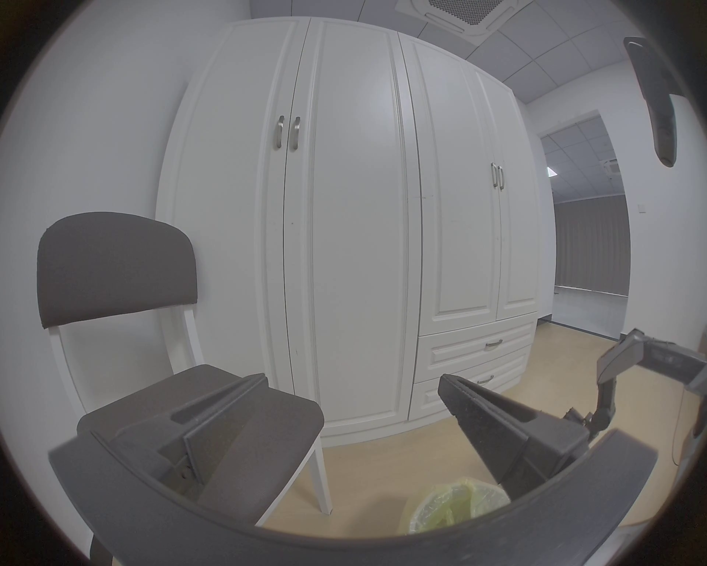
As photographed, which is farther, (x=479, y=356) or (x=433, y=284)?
(x=479, y=356)

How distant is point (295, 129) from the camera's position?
0.43m

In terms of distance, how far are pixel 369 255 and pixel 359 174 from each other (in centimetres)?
23.1

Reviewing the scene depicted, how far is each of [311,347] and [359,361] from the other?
0.497ft

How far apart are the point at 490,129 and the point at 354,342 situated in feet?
3.40

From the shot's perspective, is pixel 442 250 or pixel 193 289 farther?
pixel 442 250

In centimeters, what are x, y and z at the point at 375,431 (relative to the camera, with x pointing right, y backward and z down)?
(8.5, -61.8, 56.2)

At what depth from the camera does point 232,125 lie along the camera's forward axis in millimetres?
387

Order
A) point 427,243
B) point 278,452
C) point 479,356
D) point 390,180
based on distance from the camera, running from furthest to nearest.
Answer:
point 479,356, point 427,243, point 390,180, point 278,452

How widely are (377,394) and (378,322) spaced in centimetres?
26.2

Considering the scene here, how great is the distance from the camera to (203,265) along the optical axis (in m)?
0.42

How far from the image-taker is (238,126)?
39.2 centimetres

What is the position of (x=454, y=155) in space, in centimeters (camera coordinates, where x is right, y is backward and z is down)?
(36.0, -54.7, -45.8)

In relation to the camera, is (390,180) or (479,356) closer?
(390,180)

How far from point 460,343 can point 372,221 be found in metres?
0.54

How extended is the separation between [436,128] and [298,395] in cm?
99.8

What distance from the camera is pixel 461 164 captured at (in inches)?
21.96

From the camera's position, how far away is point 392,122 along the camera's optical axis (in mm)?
486

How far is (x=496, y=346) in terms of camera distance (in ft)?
2.28

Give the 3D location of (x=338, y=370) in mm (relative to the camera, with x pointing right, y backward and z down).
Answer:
(-43, -544, 259)

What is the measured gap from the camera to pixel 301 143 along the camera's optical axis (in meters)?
0.44

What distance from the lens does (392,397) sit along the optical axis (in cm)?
60.4

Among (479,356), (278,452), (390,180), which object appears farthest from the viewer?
(479,356)
